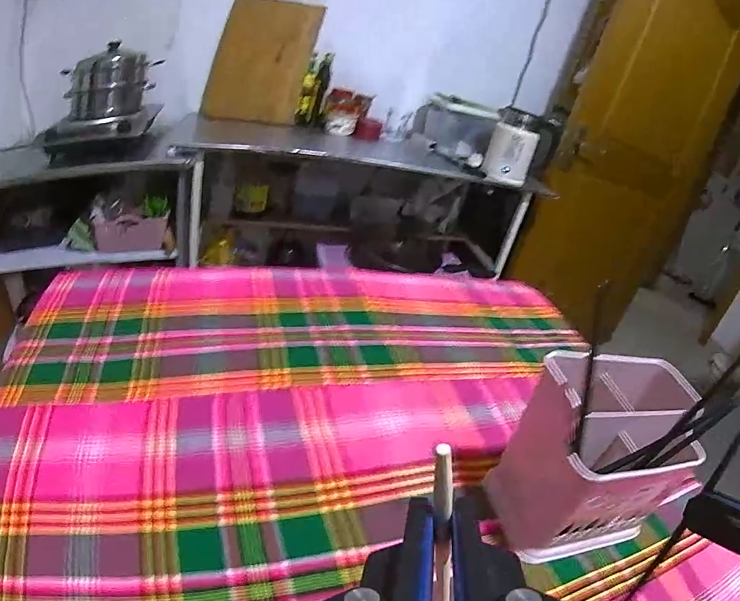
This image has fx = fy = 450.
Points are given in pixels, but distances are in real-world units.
Prompt: how far away is point (615, 154) from point (547, 273)
Response: 0.57 meters

Prompt: how far away is point (732, 72) from point (474, 160)
Response: 1.34 meters

Prompt: how far away is point (435, 423) from point (419, 252)
Response: 1.17 meters

Prompt: How far off is point (236, 138) from whoever took this picture?
Response: 1.19 meters

Prompt: So is point (419, 252) further from the camera than 3.3 meters, would you say? Write 1 for yes and 0 for no.
Response: 0

